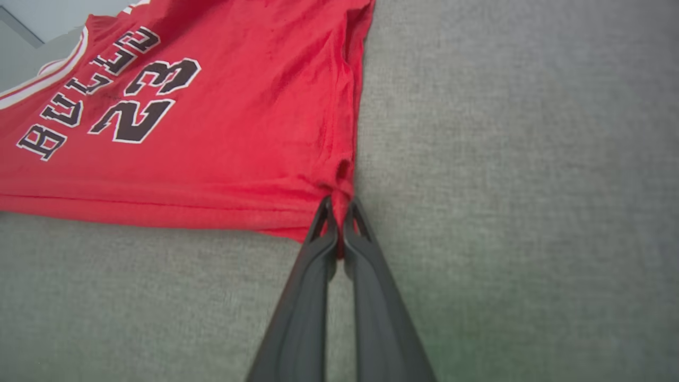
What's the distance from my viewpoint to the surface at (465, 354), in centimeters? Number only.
9.9

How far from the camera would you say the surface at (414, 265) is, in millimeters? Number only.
115

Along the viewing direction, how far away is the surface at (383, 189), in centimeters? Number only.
13.3

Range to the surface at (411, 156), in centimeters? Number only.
13.7

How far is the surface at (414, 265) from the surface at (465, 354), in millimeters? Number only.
38

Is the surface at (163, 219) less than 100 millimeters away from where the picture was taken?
No

